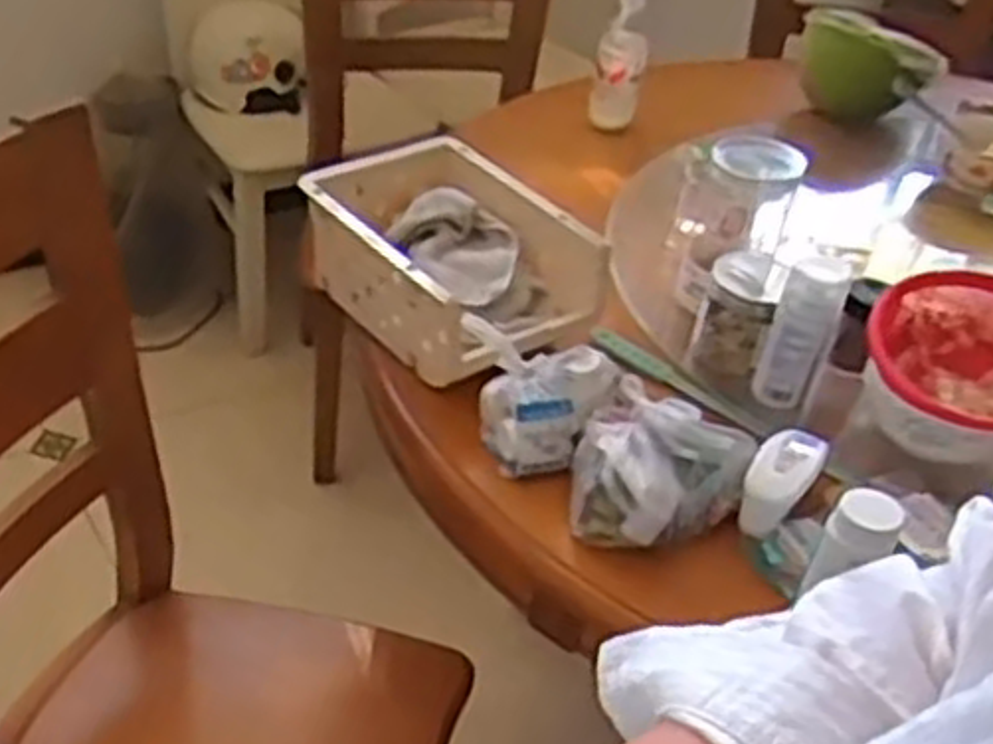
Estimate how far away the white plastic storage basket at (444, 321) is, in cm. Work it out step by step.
Edges: (311, 261), (606, 261)
Physical span ≈ 29.5 cm
Apparent span = 606 − 311 = 295 px
Focal length ≈ 1220 px
Distance from the camera = focal length × physical span ÷ apparent span = 1220 × 29.5 ÷ 295 = 122.0 cm
